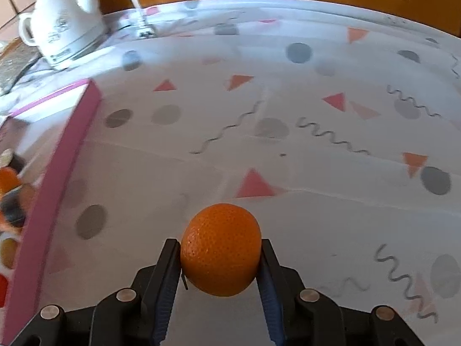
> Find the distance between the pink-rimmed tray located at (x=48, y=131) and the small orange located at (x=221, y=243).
Straight line: 11.9 in.
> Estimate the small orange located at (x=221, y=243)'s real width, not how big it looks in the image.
Just about 1.3 in.
